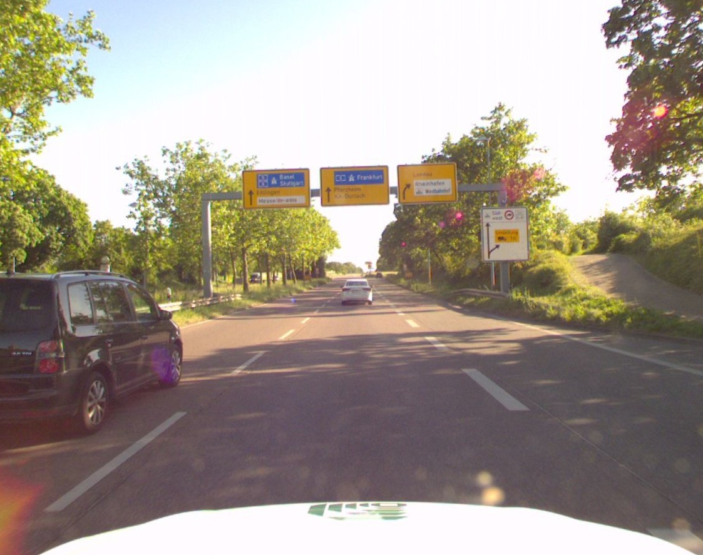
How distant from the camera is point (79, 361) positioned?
586 centimetres

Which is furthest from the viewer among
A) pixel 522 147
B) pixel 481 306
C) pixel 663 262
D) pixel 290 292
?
pixel 290 292

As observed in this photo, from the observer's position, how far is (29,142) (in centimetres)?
1808

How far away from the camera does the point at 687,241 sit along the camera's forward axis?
2409 centimetres

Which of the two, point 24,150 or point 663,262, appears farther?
point 663,262

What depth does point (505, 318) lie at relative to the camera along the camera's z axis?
2253 centimetres

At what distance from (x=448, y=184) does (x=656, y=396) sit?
78.0ft

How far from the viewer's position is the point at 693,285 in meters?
20.0

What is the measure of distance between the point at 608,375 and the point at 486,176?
3085 cm

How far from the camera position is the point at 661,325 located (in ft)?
49.3

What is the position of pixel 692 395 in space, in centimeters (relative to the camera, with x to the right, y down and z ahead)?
(435, 148, 777)

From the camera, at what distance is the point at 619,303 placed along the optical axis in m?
18.7

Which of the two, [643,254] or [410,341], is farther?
[643,254]

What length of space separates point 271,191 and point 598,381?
23855 mm

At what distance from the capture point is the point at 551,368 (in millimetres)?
10265

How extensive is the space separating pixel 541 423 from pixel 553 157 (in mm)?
30347

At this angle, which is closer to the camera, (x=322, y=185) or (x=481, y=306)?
(x=481, y=306)

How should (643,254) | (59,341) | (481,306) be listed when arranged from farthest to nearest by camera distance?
(643,254) > (481,306) > (59,341)

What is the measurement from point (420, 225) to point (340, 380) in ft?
178

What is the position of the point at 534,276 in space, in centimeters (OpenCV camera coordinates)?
(840, -6, 2800)

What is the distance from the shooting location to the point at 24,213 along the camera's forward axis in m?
55.3

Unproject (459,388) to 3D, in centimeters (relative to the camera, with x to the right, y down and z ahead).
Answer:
(149, 151, 843)

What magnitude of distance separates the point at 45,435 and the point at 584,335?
13.9 meters
